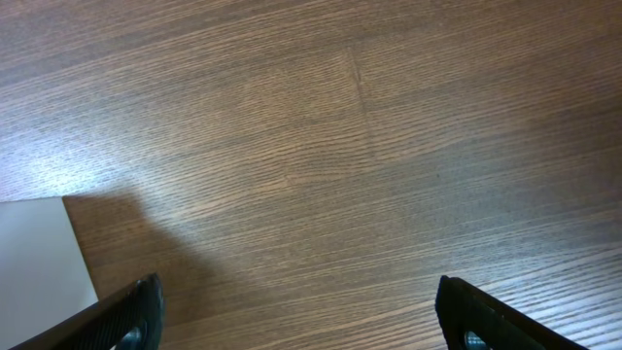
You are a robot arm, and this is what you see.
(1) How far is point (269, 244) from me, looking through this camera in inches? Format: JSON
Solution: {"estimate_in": 10.4}
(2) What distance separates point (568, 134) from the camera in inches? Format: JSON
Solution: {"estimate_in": 10.3}
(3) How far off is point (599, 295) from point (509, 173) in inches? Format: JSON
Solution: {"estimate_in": 4.9}
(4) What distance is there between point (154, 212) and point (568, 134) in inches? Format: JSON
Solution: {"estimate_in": 13.9}
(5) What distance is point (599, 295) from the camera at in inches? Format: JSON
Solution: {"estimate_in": 10.3}
